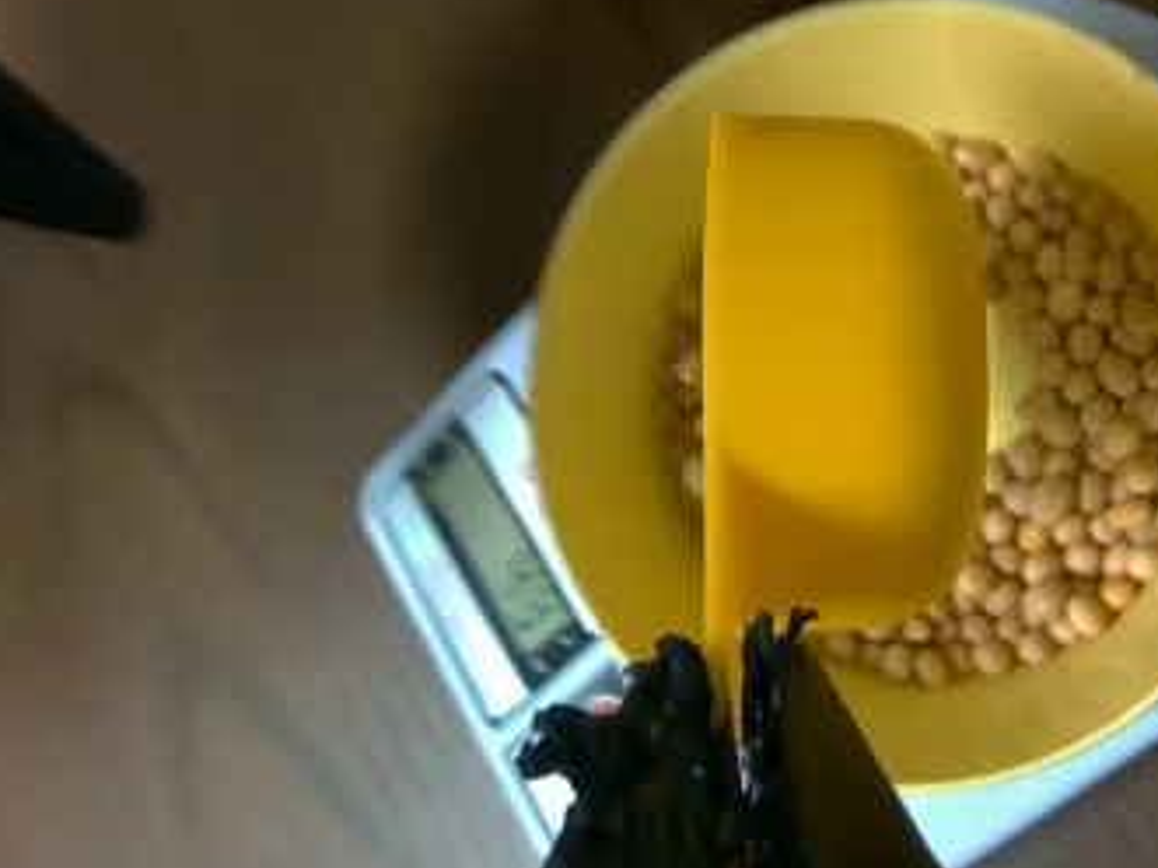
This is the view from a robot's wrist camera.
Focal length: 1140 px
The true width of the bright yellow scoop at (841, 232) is 32 millimeters.
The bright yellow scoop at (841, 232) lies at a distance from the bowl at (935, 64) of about 68 millimeters.
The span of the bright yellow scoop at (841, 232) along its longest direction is 57 millimeters.
